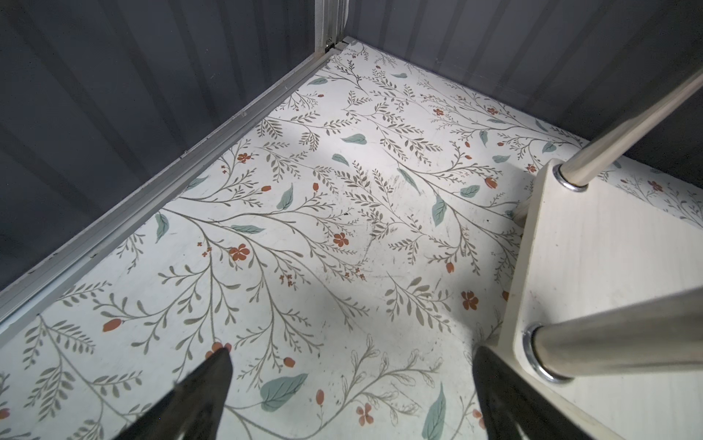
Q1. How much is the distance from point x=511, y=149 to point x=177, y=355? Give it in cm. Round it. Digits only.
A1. 42

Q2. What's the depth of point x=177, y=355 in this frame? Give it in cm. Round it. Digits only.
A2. 17

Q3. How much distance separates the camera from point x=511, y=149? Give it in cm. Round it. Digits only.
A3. 34

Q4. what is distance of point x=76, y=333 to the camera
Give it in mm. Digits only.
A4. 171

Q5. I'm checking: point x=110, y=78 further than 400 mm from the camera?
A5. No.

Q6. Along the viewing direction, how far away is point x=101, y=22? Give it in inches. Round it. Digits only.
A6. 8

